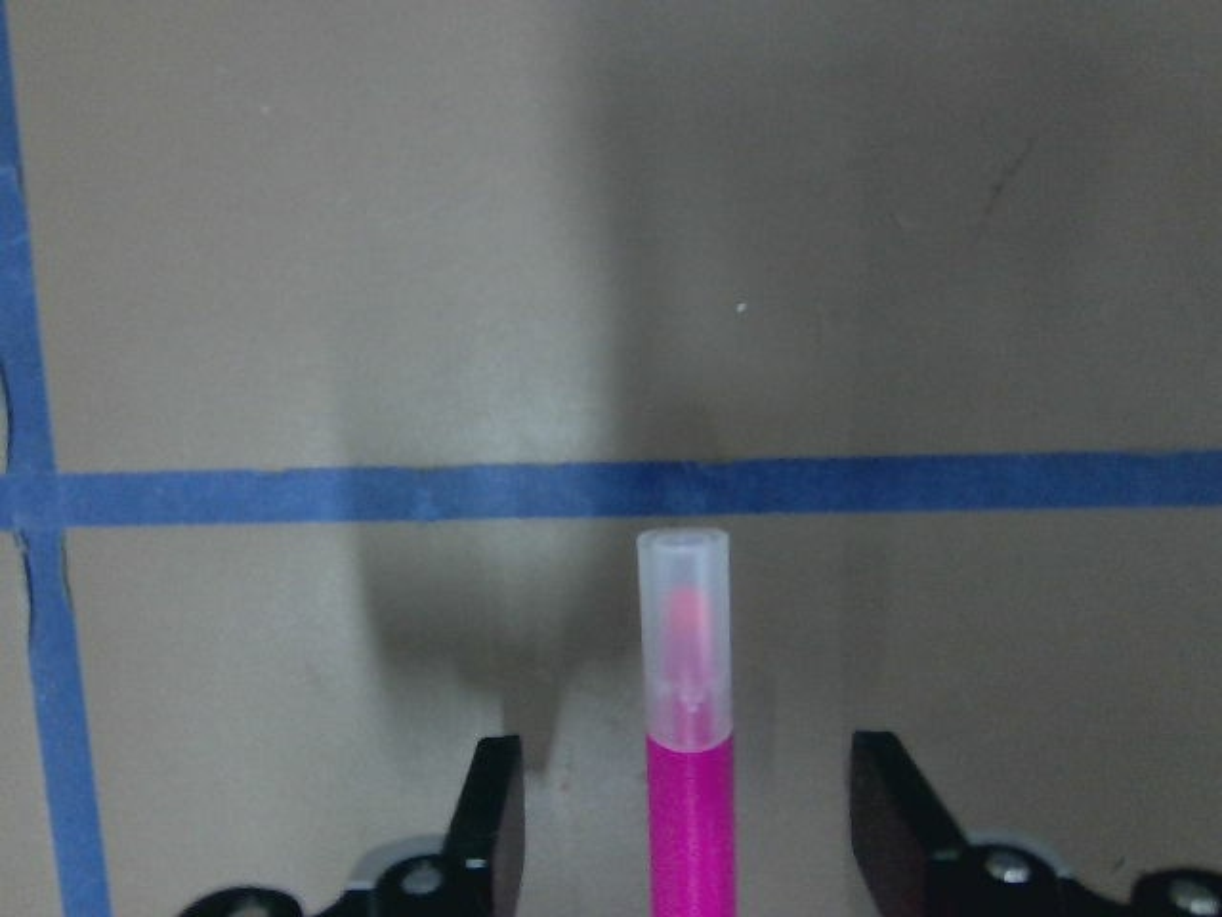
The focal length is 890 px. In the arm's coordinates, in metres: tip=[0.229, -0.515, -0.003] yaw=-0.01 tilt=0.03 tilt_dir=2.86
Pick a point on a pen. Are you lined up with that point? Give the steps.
Pen: pixel (684, 562)
Going straight down, the gripper lands at: (684, 779)
Error right in the image ≈ 0.001 m
Error up in the image ≈ 0.041 m
Image right, in the arm's axes = (cos(yaw), sin(yaw)) = (cos(-0.01), sin(-0.01)) = (1.000, -0.010)
Image up, in the arm's axes = (-sin(yaw), cos(yaw)) = (0.010, 1.000)
Move = error right * image right + error up * image up = 0.001 * (1.000, -0.010) + 0.041 * (0.010, 1.000) = (0.001, 0.041) m
Goal = tip + move = (0.229, -0.515) + (0.001, 0.041) = (0.230, -0.474) m
Length of the move = sqrt(0.001^2 + 0.041^2) = 0.041 m
Lined up (within 0.02 m)? 0.041 >= 0.02, so no
